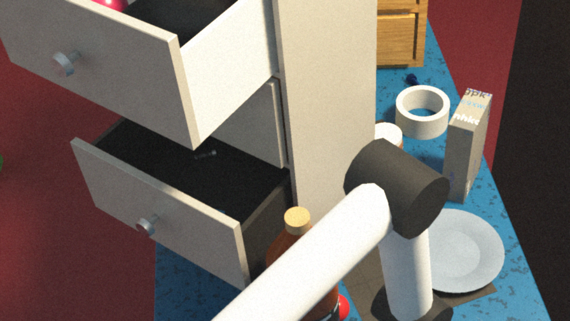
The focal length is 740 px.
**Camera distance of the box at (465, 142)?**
115.3 centimetres

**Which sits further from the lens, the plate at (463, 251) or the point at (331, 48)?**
the plate at (463, 251)

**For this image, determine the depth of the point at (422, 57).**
149.1 centimetres

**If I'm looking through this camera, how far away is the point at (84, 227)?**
244.7 centimetres

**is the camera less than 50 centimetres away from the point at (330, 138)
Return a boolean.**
false

